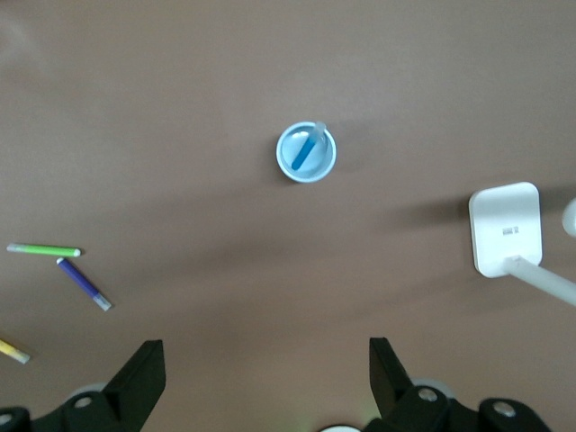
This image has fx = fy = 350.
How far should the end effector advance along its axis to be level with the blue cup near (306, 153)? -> 17 inches
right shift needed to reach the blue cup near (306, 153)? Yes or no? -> yes
